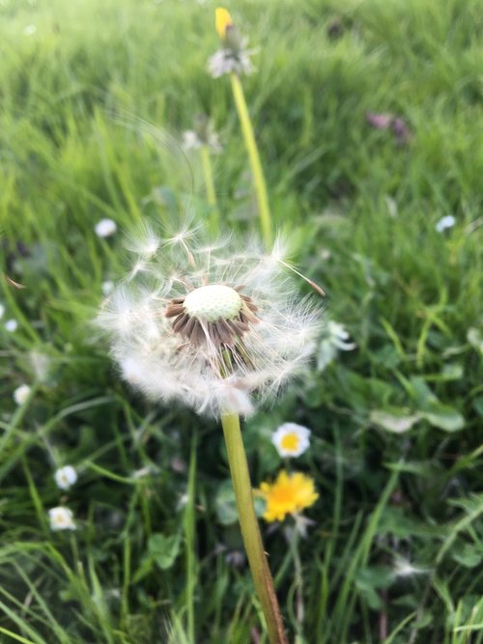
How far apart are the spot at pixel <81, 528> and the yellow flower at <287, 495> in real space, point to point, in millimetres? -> 93
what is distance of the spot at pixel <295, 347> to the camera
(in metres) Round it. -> 0.36
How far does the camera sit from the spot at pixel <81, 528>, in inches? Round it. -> 17
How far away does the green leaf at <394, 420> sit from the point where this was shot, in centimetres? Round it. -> 44
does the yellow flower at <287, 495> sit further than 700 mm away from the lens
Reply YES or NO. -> NO
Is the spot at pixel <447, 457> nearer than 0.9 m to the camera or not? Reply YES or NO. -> YES
